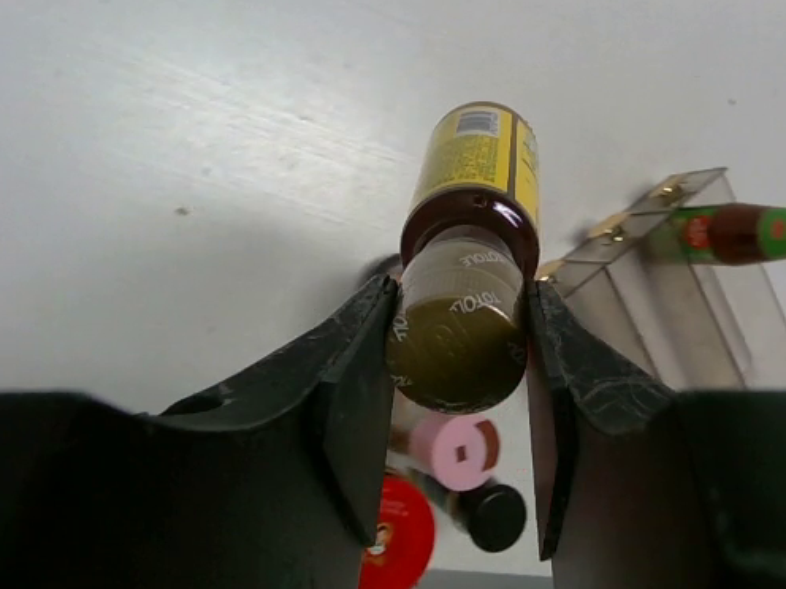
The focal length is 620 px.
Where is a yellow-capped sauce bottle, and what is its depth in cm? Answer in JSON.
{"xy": [471, 239], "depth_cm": 14.5}
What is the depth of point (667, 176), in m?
0.592
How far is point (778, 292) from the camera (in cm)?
66.9
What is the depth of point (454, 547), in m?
0.481
